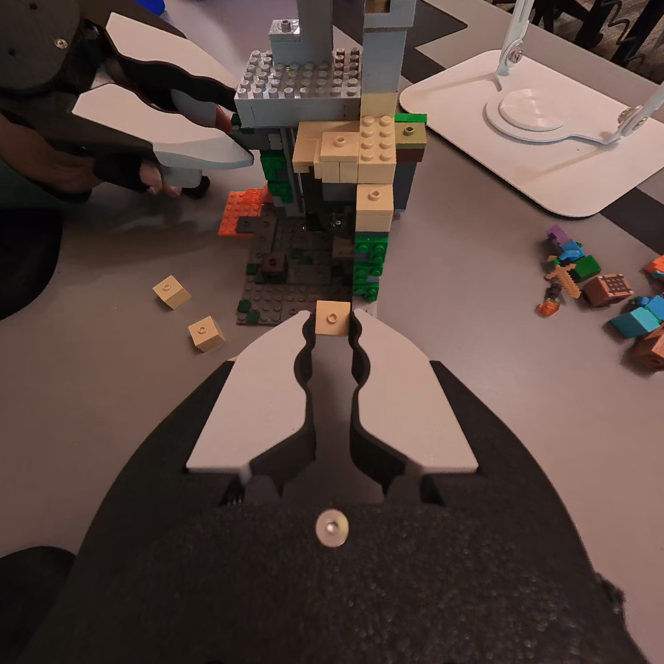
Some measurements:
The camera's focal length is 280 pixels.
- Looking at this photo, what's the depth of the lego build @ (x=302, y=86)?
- I'd say 5.7 inches.
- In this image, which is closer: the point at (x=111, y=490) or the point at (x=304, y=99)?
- The point at (x=111, y=490) is nearer.
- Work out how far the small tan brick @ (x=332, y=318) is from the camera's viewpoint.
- 5.5 inches, roughly.
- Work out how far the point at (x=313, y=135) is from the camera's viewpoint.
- It's 5.7 inches away.
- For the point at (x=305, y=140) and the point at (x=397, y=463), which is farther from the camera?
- That would be the point at (x=305, y=140).
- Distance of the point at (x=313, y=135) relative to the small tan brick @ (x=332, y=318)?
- About 3.8 inches apart.
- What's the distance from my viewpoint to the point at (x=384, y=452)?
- Looks like 2.6 inches.
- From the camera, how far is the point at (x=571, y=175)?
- Somewhere near 9.3 inches.
